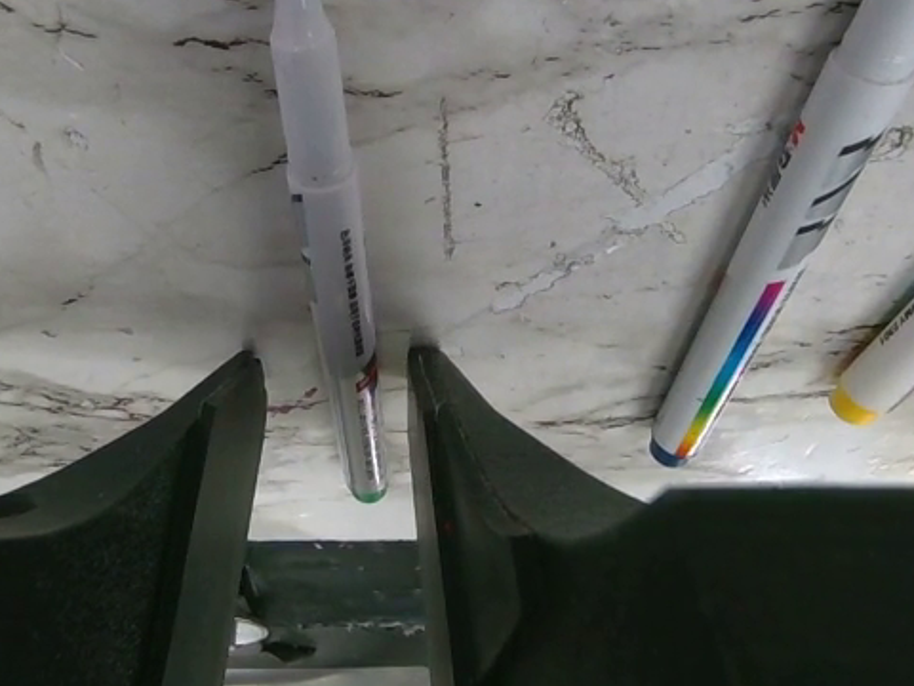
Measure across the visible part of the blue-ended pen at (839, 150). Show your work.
True size: about 1.0 cm
Edges: (795, 126), (865, 164)
Apparent size = sqrt((865 - 795)^2 + (164 - 126)^2) = 80 px
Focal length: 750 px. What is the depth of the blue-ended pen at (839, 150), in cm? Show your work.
Depth = focal length * true size / apparent size = 750 * 1.0 / 80 = 9.4 cm
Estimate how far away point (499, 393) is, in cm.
15.8
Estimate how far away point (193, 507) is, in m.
0.089
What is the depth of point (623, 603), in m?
0.042
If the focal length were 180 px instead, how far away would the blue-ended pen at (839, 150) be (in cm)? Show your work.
Depth = focal length * true size / apparent size = 180 * 1.0 / 80 = 2.2 cm
